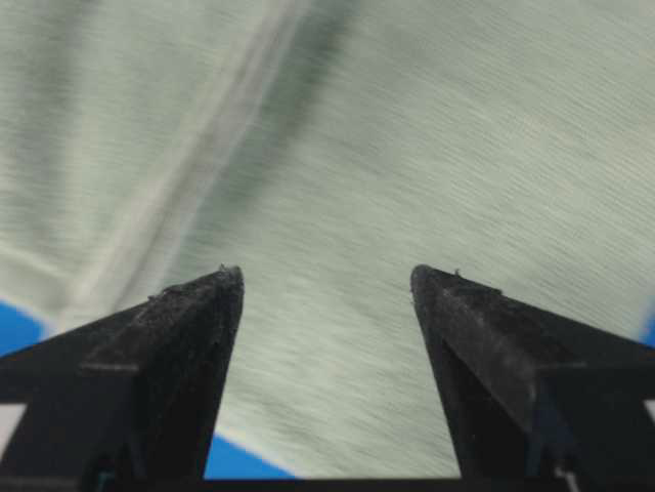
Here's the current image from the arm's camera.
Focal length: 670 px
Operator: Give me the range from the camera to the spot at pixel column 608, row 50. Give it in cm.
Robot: 24.3 centimeters, roughly.
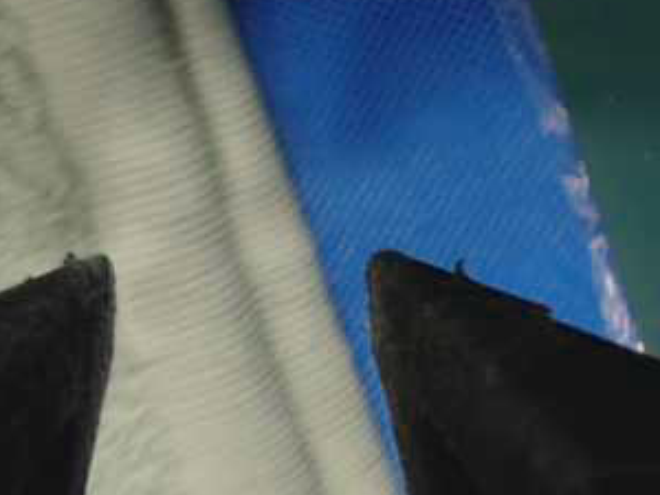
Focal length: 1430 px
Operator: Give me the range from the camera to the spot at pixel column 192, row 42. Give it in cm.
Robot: 18.1 centimeters, roughly.
